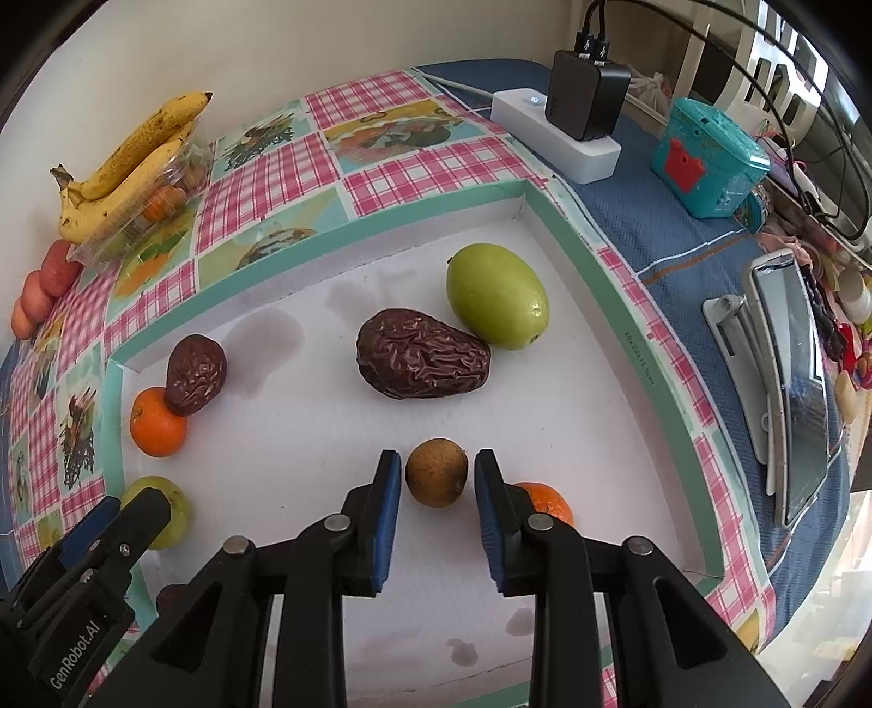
Prompt: If a pointer landed on the tangerine at <158, 431> when it was meant for the lime-green fruit at <497, 295>, which direction would correct it, right or left?
Response: Right

Prompt: Which has less clearance from the photo's bottom edge, the lime-green fruit at <497, 295> or the power strip?
Response: The lime-green fruit

Prompt: Would the test x > width / 2 evaluate to true for the tangerine at <158, 431>?
Response: No

Prompt: Towing the power strip and the lime-green fruit at <497, 295> away from the lens together, is the power strip the trailing one?
Response: No

